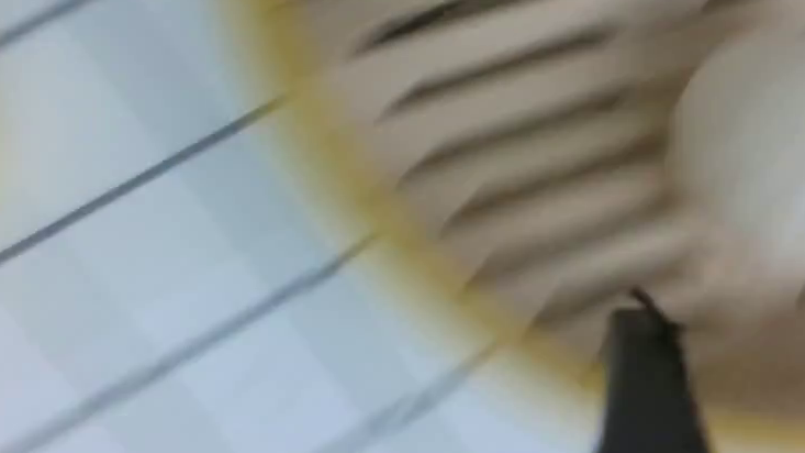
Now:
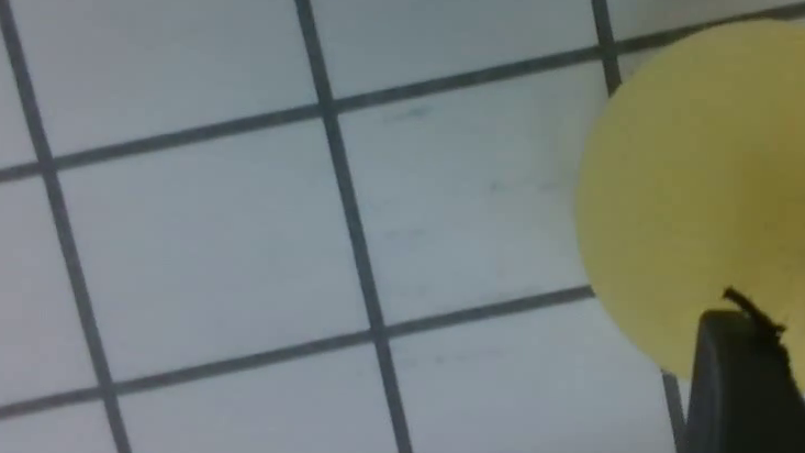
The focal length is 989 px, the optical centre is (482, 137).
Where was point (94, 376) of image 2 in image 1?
out of view
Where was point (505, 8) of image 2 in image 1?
out of view
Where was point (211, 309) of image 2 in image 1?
out of view
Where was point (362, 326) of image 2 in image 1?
out of view
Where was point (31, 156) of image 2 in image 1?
out of view
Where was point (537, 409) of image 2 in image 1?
out of view
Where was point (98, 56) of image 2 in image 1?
out of view
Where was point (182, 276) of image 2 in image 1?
out of view
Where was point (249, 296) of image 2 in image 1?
out of view
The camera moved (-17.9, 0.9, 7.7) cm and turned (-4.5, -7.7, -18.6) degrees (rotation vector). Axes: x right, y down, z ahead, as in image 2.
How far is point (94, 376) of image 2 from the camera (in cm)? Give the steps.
Same point in image 1: out of view, so can't triangulate
Depth by eye ≈ 17.5 cm
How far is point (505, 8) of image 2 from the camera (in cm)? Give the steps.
Same point in image 1: out of view, so can't triangulate
Depth by eye ≈ 16.5 cm
